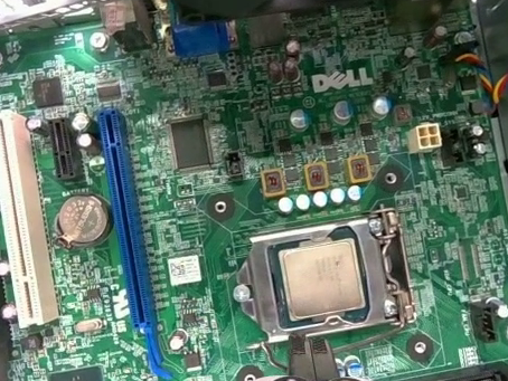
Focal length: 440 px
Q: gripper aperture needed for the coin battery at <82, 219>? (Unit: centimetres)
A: 2.3 centimetres
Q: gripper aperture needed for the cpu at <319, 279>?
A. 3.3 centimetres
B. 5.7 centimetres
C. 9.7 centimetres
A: A.
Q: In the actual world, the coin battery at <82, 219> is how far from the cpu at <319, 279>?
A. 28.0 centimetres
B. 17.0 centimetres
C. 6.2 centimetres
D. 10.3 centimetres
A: D.
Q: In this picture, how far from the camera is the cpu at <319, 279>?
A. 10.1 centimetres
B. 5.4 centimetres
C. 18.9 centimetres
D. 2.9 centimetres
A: C.
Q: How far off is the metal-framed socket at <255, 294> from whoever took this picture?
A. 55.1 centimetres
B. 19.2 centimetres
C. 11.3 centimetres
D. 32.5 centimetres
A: B.
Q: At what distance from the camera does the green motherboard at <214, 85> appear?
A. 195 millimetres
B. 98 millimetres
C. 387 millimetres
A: A.
